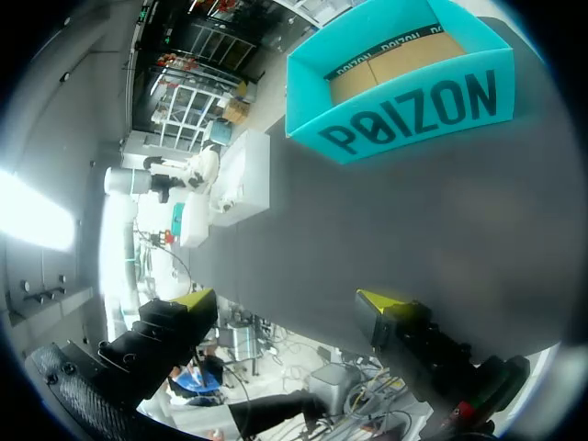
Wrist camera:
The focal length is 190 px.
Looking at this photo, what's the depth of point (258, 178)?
approx. 61.6 centimeters

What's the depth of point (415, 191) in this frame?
approx. 27.8 centimeters

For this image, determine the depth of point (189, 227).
approx. 113.7 centimeters

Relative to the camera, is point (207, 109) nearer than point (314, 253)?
no

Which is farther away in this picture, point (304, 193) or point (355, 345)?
point (304, 193)

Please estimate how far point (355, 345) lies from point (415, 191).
approx. 32.2 centimeters

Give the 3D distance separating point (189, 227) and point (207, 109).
approx. 310.4 centimeters

